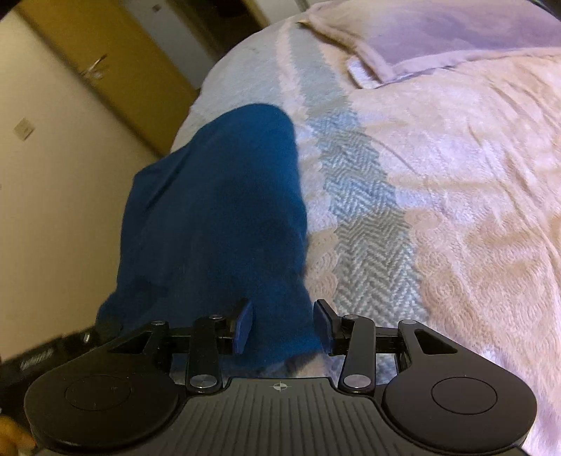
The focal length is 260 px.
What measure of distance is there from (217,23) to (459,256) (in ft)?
10.961

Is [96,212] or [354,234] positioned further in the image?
[96,212]

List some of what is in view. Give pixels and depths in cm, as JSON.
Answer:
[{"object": "pink patterned quilt", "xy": [473, 210], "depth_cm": 18.4}]

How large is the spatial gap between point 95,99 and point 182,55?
180.1 centimetres

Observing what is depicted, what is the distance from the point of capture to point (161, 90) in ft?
4.826

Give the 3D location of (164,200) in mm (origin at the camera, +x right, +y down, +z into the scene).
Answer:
(-130, -47, 270)

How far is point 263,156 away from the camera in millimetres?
233

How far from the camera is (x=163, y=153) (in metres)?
1.511

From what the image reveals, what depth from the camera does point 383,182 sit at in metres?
0.239

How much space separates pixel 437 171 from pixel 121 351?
0.276 metres

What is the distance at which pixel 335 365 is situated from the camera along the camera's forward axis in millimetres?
159

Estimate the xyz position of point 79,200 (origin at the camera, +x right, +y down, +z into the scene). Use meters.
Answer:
(-0.979, -0.204, 0.987)

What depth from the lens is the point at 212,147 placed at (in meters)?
0.261

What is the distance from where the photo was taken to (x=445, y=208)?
19.9cm

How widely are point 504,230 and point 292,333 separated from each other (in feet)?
0.637

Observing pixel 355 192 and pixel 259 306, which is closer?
pixel 259 306

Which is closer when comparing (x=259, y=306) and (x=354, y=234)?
(x=259, y=306)

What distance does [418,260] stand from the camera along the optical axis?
0.182 m
